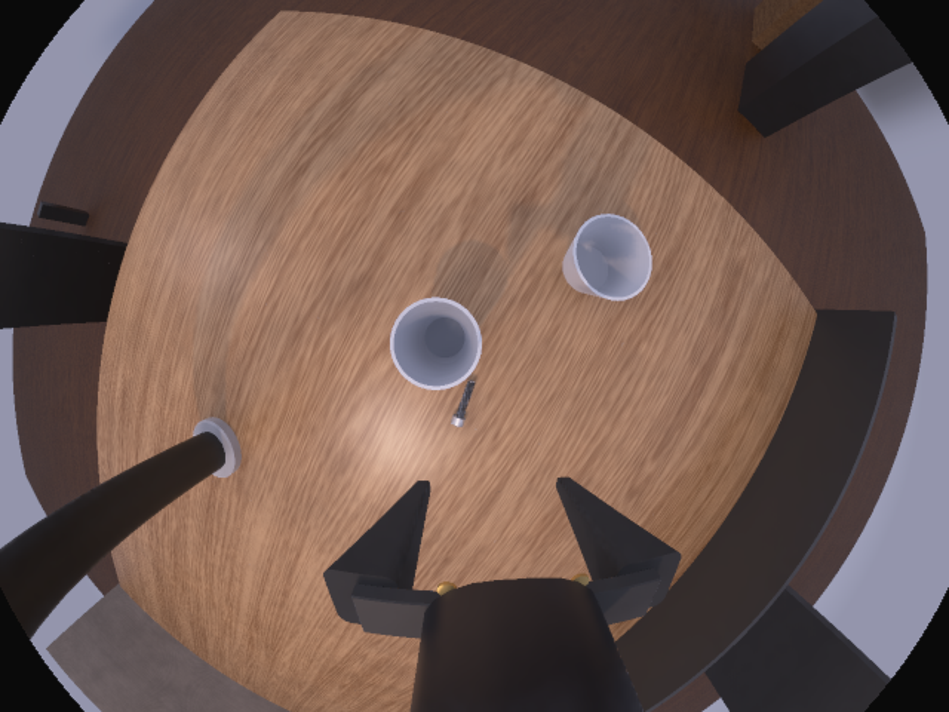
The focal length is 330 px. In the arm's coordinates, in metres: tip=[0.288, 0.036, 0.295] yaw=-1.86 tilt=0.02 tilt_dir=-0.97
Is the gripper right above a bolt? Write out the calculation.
Bolt: at (463, 405)
Going straight down, the gripper lands at: (478, 391)
Error right in the image: about -0.017 m
Error up in the image: about -0.012 m
Image right, in the arm's axes = (cos(yaw), sin(yaw)) = (cos(-1.86), sin(-1.86)) = (-0.285, -0.958)
Image up, in the arm's axes = (-sin(yaw), cos(yaw)) = (0.958, -0.285)
Move = error right * image right + error up * image up = -0.017 * (-0.285, -0.958) + (-0.012) * (0.958, -0.285) = (-0.007, 0.020) m
New position = tip + move = (0.288, 0.036) + (-0.007, 0.020) = (0.281, 0.056) m
Distance to move = sqrt((-0.007)^2 + 0.020^2) = 0.021 m
Lined up (within 0.02 m)? 0.021 >= 0.02, so no
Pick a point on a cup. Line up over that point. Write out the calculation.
Cup: at (435, 341)
Going straight down, the gripper lands at: (478, 391)
Error right in the image: about -0.047 m
Error up in the image: about 0.058 m
Image right, in the arm's axes = (cos(yaw), sin(yaw)) = (cos(-1.86), sin(-1.86)) = (-0.285, -0.958)
Image up, in the arm's axes = (-sin(yaw), cos(yaw)) = (0.958, -0.285)
Move = error right * image right + error up * image up = -0.047 * (-0.285, -0.958) + 0.058 * (0.958, -0.285) = (0.069, 0.028) m
New position = tip + move = (0.288, 0.036) + (0.069, 0.028) = (0.357, 0.064) m
Distance to move = sqrt(0.069^2 + 0.028^2) = 0.074 m
Lined up before the move (within 0.02 m)? 0.074 >= 0.02, so no
